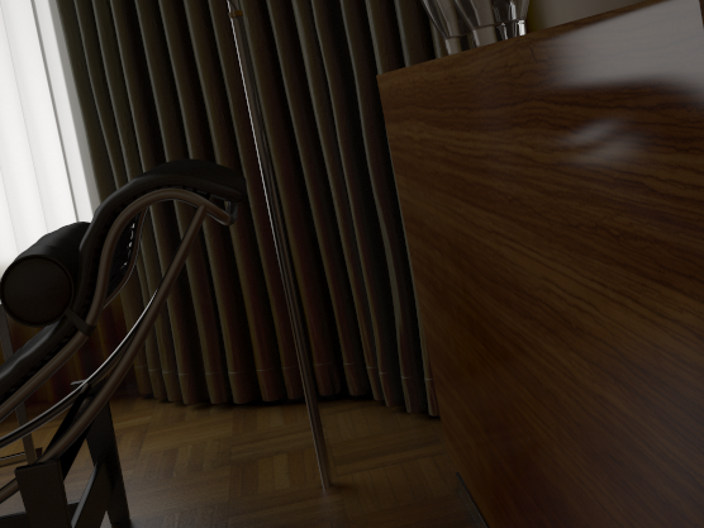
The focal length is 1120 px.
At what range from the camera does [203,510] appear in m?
2.61

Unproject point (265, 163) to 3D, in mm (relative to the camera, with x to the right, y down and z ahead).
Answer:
(-193, -223, 2484)

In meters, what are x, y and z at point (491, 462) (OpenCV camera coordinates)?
(0.22, 0.32, 1.82)

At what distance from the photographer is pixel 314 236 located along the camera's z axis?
3233 mm

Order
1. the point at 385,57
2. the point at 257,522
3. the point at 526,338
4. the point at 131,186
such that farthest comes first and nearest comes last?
the point at 385,57 → the point at 257,522 → the point at 131,186 → the point at 526,338

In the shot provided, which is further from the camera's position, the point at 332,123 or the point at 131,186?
the point at 332,123

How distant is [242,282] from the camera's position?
3.31m

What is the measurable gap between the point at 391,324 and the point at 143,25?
3.81 ft

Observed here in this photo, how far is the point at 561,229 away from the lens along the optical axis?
1.07 meters

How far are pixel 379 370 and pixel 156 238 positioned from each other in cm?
86

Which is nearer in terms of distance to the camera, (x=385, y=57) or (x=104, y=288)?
(x=104, y=288)

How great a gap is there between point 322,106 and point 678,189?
231cm

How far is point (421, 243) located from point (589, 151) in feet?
3.97

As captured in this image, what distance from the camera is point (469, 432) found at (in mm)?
2013

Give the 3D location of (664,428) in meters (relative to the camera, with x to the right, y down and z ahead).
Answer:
(0.25, 0.13, 0.89)

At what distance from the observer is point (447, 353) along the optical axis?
82.0 inches

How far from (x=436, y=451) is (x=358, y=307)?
55 cm

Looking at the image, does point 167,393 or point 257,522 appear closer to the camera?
point 257,522

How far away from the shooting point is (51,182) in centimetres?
373

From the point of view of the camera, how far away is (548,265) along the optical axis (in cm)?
116

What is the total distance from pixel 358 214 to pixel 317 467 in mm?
671

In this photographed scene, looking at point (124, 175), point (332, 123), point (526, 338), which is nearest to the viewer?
point (526, 338)

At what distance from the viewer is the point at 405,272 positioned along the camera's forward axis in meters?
2.92
